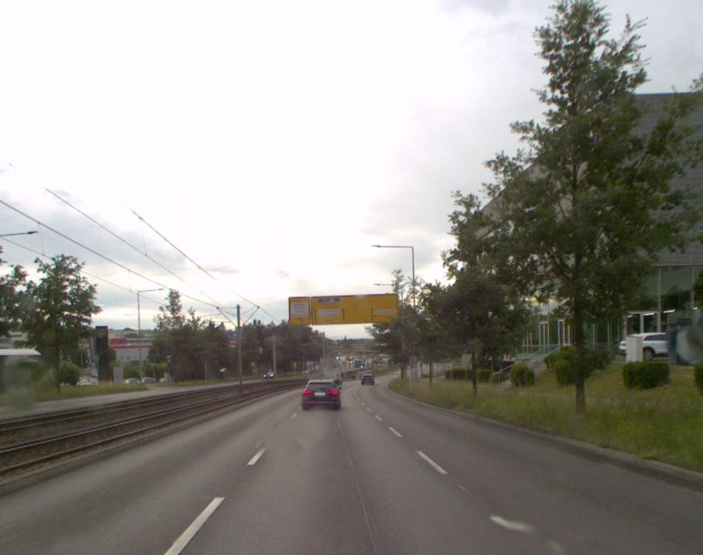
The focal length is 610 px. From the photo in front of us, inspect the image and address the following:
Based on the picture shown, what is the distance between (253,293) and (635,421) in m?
45.5

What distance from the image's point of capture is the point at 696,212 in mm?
15668

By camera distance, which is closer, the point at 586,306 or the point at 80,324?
the point at 586,306

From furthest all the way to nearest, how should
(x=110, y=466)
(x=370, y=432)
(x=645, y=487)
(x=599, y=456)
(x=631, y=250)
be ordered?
(x=370, y=432) → (x=631, y=250) → (x=599, y=456) → (x=110, y=466) → (x=645, y=487)

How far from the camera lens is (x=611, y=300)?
17.7 metres

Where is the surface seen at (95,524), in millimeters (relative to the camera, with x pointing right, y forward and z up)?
(-2688, 5968, -2539)

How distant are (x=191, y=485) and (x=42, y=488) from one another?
212 cm

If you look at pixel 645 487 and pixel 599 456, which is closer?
pixel 645 487

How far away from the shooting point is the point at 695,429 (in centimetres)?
1130

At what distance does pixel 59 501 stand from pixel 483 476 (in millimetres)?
5970

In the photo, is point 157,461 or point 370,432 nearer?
point 157,461

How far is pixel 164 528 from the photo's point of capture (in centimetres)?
584

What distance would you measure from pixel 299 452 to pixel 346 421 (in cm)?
872

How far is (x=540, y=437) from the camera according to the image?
1449 cm

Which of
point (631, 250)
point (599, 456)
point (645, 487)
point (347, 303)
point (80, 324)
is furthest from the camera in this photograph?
point (347, 303)

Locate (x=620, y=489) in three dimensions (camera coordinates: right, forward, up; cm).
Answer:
(354, 798, -278)

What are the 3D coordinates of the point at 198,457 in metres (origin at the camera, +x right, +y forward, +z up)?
(-2.99, 11.37, -3.45)

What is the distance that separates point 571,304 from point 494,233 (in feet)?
8.94

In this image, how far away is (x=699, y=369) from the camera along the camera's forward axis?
73.4ft

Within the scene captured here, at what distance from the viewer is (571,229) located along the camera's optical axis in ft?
51.8

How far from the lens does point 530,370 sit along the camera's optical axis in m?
39.2

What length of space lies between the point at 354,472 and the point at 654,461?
4.72 meters

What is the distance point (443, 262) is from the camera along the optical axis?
97.6 feet
